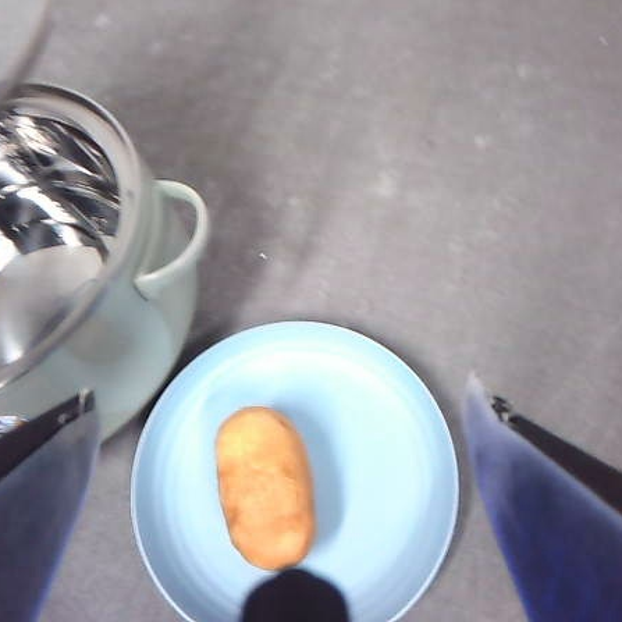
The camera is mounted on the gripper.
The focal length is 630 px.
Input: so is the sage-green steamer at 156,322 left of the tool tip or what
Return a boolean.
Output: true
Input: Which vertical way does the arm shift, in its camera's picture, to aim straight at the light-blue plate at 386,427?
Output: Camera frame says down.
Input: What's the distance from the claw tips to the orange-brown potato at 265,486?
Output: My estimate: 23.8cm.
Input: To grab the light-blue plate at 386,427, do I steer left or right?
Output: I'm going with right.
Input: How far must the jaws travel forward to reach the level of the sage-green steamer at 156,322?
Output: About 24.2cm, forward only.
